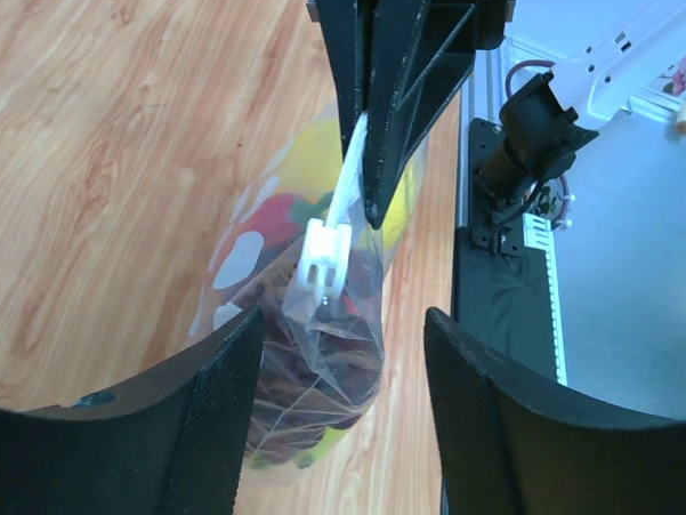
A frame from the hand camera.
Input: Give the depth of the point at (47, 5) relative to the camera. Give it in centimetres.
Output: 48.0
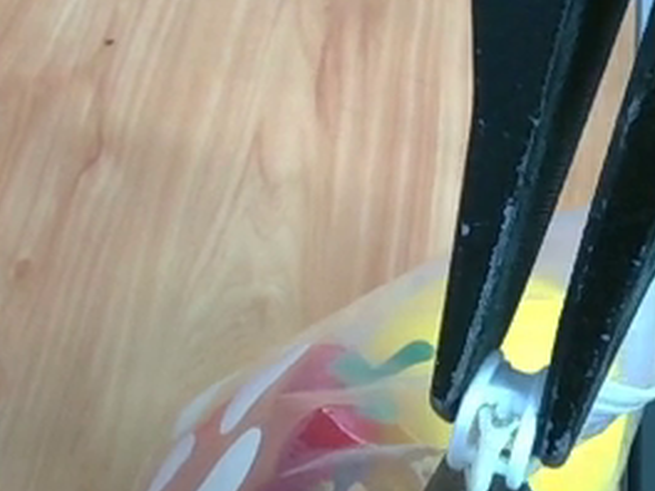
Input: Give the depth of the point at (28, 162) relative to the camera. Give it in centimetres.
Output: 41.1
